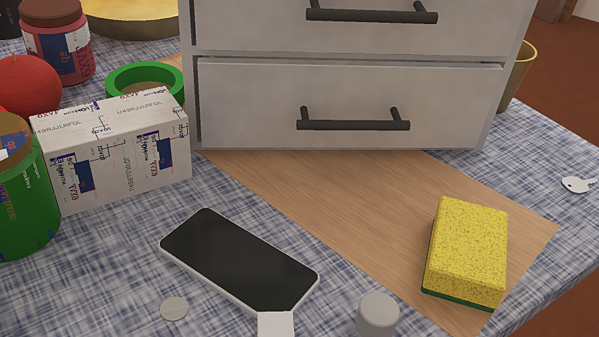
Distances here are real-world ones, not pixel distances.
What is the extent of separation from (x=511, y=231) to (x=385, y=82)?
0.204 meters

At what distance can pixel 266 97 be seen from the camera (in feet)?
1.885

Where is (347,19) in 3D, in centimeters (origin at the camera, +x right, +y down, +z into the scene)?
(4.3, -13.5, 48.6)

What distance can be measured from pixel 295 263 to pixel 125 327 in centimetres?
15.6

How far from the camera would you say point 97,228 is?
524mm

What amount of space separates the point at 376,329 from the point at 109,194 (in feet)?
0.964

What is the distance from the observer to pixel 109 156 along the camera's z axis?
1.695ft

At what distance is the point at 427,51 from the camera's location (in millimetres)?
556

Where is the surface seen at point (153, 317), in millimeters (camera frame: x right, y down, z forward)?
(-123, 126, 453)

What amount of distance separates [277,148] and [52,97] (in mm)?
265

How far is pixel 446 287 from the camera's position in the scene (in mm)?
478

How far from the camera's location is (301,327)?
45.6cm

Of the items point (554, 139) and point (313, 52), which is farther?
point (554, 139)

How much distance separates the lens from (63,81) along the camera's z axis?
0.692 m

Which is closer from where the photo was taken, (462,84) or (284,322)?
(284,322)

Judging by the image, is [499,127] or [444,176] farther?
[499,127]

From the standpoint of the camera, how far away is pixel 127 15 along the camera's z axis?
0.866 m
